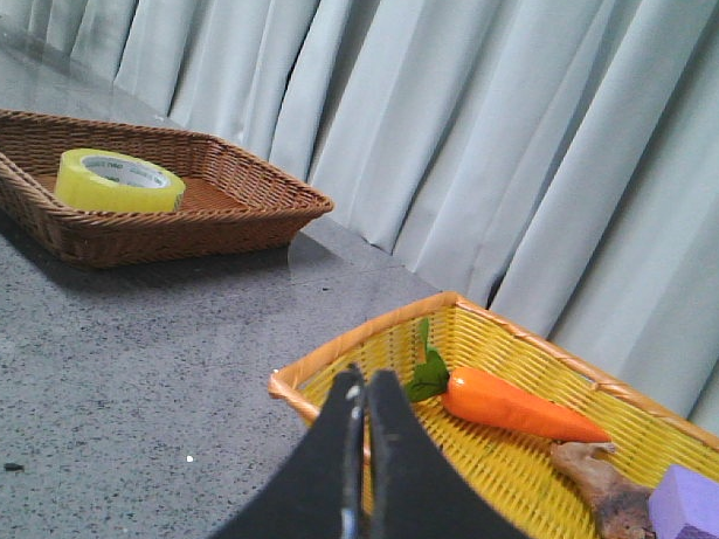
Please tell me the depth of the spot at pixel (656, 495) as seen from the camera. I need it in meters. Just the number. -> 0.401
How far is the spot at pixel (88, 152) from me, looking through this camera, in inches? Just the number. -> 21.5
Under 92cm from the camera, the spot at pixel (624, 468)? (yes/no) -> yes
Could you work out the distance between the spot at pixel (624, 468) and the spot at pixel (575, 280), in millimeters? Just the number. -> 247
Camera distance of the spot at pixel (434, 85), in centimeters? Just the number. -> 73.5
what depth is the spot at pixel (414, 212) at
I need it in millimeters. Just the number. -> 789
